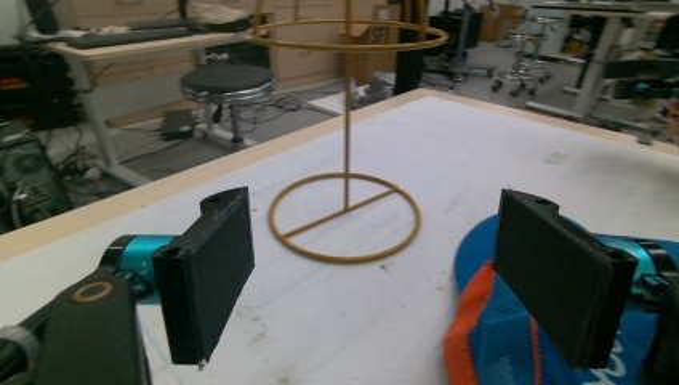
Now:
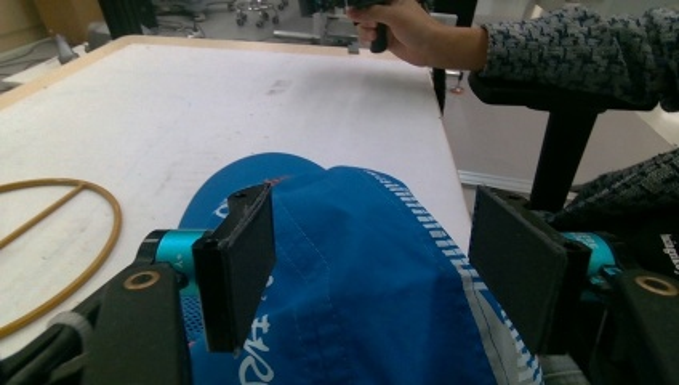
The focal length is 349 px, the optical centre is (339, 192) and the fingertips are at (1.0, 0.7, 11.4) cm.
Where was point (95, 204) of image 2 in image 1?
[402, 204]
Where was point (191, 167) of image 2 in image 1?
[471, 202]
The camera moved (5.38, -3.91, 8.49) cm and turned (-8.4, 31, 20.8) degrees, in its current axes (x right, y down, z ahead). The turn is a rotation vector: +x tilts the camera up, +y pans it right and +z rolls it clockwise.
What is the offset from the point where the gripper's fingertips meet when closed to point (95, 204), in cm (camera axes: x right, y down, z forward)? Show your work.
In image 1: (402, 204)
Lens distortion: small
Without the rotation = (402, 204) rotated by (8.4, -31, -20.8) degrees = (201, 163)
Shift in x = 201 − 95 = 106 px
Pixels from centre = 201 − 339 = -138 px
Depth = (focal length × move right − pixels from centre × move ahead) ÷ shift = (349 × 5.38 − (-138) × 8.49) ÷ 106 = (1877.62 − (-1171.62)) ÷ 106 = 3049.24 ÷ 106 = 28.8 cm
Right of the camera ≈ -20.4 cm
Down from the camera ≈ 1.0 cm
Offset = (right, down, depth) − fingertips = (-20.4, 1.0, 28.8) − (1.0, 0.7, 11.4) = (-21.4, 0.3, 17.4) cm
Between the fingers? no
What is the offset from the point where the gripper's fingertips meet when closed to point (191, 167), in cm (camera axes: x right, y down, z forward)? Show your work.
In image 1: (471, 202)
Lens distortion: small
Without the rotation = (471, 202) rotated by (8.4, -31, -20.8) degrees = (266, 139)
Shift in x = 266 − 191 = 75 px
Pixels from centre = 266 − 339 = -73 px
Depth = (focal length × move right − pixels from centre × move ahead) ÷ shift = (349 × 5.38 − (-73) × 8.49) ÷ 75 = (1877.62 − (-619.77)) ÷ 75 = 2497.39 ÷ 75 = 33.3 cm
Right of the camera ≈ -14.3 cm
Down from the camera ≈ -2.4 cm
Offset = (right, down, depth) − fingertips = (-14.3, -2.4, 33.3) − (1.0, 0.7, 11.4) = (-15.3, -3.1, 21.9) cm
Between the fingers? no
